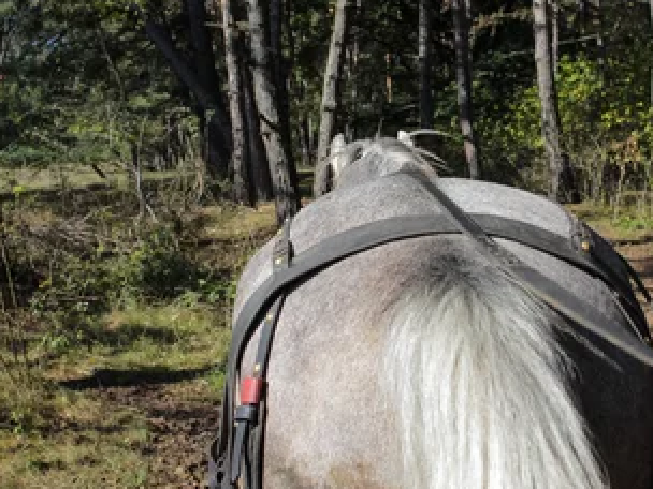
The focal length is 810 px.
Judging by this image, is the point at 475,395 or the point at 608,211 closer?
the point at 475,395

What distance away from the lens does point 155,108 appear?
66.8 ft

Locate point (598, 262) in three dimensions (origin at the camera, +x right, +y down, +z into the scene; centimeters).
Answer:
(72, 5, 210)

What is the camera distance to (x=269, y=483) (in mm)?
1792

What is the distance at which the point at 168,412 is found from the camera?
5611mm

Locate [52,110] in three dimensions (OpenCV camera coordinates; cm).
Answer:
(-289, -143, 887)

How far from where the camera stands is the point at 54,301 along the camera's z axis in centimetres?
662

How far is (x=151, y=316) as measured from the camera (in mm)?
7632

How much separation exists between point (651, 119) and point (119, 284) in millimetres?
9620

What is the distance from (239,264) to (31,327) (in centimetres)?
252

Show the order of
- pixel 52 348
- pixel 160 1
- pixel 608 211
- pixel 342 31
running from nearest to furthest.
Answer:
pixel 52 348
pixel 342 31
pixel 608 211
pixel 160 1

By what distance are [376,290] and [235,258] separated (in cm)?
753

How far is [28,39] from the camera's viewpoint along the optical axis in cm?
1458

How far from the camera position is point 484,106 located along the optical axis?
1945 cm

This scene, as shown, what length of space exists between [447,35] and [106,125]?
1599cm

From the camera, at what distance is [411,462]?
150 centimetres

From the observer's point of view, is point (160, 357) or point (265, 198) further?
point (265, 198)

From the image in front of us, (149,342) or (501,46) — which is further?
(501,46)

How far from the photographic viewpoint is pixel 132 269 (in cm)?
804

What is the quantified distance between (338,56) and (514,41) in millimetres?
15196

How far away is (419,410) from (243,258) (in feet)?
25.3

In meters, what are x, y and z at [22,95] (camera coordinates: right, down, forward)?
(-2.91, -1.44, 8.05)

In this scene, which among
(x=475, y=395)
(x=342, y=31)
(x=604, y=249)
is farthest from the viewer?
(x=342, y=31)
